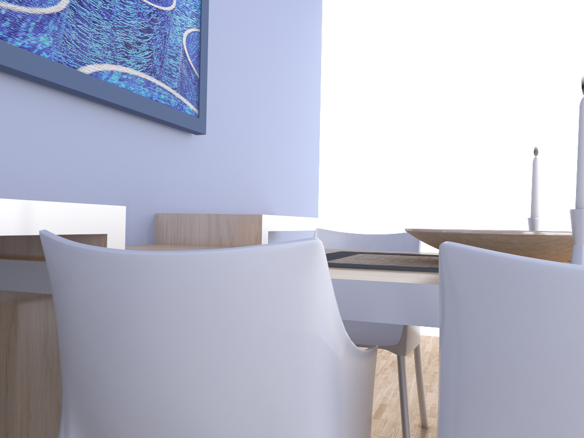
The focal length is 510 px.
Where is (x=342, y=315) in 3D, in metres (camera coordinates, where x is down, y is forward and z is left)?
(0.16, 0.84, -0.08)

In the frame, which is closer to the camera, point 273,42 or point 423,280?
point 423,280

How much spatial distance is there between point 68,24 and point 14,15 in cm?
19

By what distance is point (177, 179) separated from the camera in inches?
84.6

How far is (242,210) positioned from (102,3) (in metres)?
1.34

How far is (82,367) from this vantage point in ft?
2.33

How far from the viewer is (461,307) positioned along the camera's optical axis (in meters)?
0.55

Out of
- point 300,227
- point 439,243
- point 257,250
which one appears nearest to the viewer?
point 257,250

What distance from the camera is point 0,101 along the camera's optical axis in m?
1.35

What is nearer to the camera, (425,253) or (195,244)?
(425,253)

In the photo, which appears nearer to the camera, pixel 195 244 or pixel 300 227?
pixel 195 244

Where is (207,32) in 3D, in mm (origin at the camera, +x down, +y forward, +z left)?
(-821, 2224, 372)

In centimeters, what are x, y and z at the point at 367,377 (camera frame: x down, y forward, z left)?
(26, 84, -13)

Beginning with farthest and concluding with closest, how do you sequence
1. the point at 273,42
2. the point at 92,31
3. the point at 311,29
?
the point at 311,29 > the point at 273,42 > the point at 92,31

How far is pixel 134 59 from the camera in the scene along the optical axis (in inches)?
69.4

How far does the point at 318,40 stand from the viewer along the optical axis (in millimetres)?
3988

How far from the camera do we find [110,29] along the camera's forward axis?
1649 millimetres

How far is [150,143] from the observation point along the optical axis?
6.46 ft

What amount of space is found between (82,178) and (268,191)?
155 centimetres

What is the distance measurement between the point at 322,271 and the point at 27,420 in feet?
3.01

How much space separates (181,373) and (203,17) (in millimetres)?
1909

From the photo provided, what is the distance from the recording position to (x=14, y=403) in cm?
116

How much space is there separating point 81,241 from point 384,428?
1.46 meters
